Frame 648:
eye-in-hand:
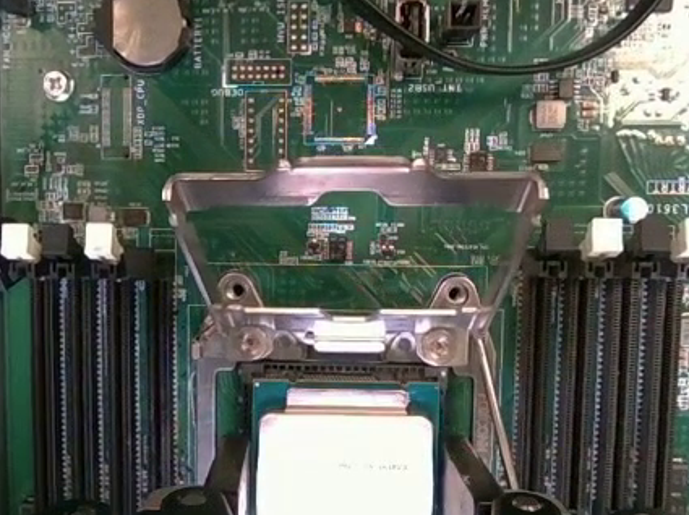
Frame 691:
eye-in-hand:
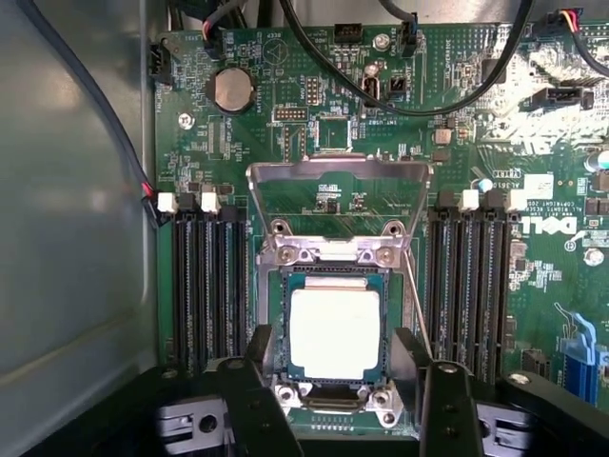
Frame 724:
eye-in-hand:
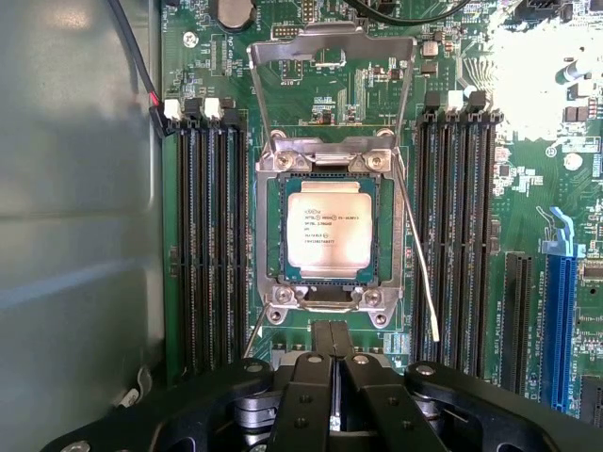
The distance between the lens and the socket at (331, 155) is 189 millimetres.
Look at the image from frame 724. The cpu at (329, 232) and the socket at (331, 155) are 39 millimetres apart.
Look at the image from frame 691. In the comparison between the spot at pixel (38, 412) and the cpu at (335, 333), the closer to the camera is the spot at pixel (38, 412).
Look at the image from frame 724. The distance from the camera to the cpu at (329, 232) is 190 millimetres.
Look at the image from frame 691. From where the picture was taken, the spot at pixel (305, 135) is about 183 millimetres away.
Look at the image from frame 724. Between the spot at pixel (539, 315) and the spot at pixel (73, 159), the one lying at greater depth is the spot at pixel (539, 315).
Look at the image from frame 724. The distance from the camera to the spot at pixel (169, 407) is 86 millimetres.
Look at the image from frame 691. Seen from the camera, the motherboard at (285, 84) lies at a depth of 182 millimetres.
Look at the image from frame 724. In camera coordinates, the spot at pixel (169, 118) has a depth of 184 millimetres.
